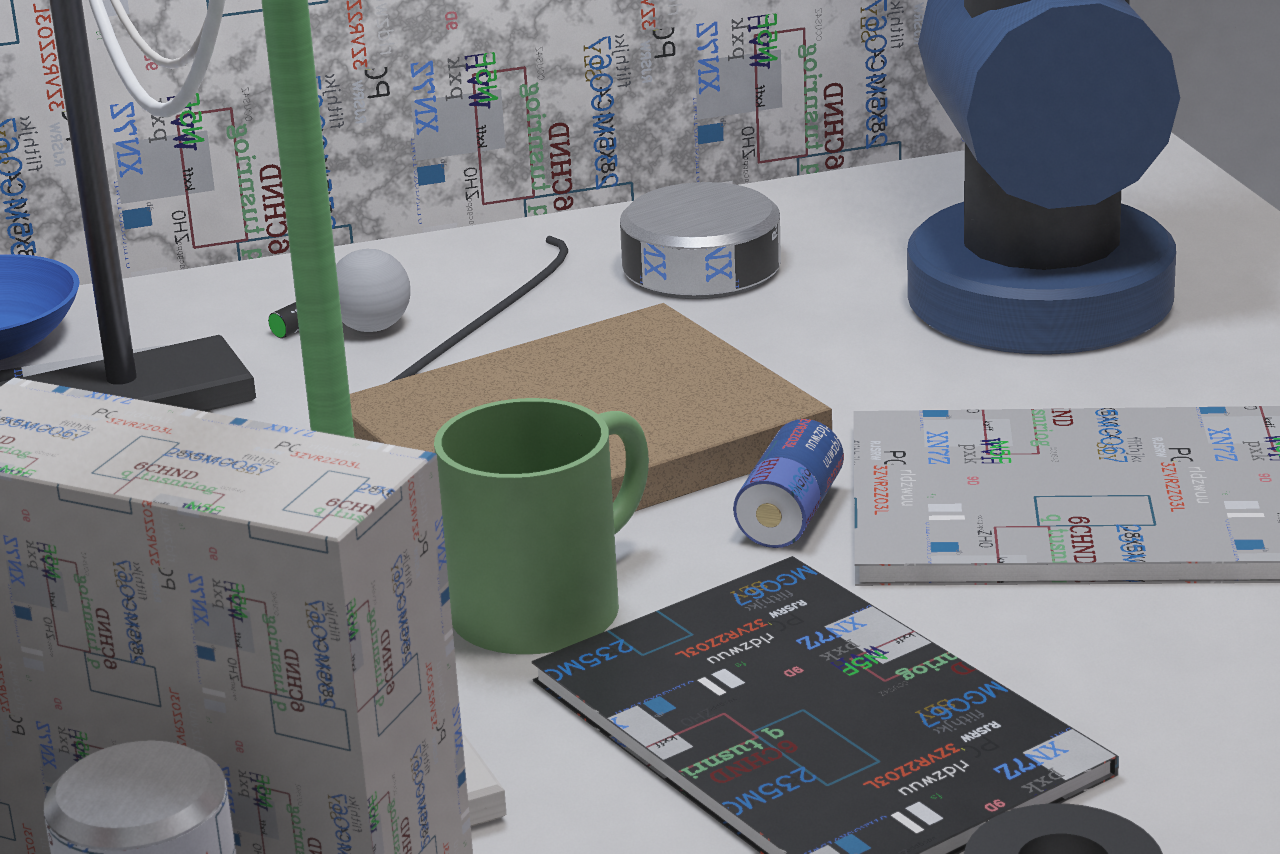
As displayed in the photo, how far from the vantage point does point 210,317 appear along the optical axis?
1418mm

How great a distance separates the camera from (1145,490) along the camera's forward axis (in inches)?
46.40

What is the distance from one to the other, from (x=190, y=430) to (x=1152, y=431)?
1.746 ft

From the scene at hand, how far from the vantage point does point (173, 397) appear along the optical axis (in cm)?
130.4

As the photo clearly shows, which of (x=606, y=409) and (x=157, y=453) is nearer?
(x=157, y=453)

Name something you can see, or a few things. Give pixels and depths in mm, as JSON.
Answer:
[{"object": "mug", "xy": [534, 524], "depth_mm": 1074}, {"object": "book", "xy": [819, 719], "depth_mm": 1030}]

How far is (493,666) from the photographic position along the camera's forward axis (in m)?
1.094

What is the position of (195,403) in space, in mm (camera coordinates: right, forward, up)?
(-216, 1310, 11)

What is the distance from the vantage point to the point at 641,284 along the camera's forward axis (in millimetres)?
1418

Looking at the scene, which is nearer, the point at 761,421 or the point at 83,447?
the point at 83,447

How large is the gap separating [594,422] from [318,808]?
0.310 m

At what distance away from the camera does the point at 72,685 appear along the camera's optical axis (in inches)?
33.79

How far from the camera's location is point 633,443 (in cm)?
114.6

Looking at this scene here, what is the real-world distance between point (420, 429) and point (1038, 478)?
0.927ft

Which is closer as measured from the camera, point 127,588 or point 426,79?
point 127,588

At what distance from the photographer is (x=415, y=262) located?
1.471 m

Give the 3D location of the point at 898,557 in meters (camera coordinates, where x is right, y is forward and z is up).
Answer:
(0.109, 1.136, -0.055)

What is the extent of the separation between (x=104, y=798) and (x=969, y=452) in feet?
1.769
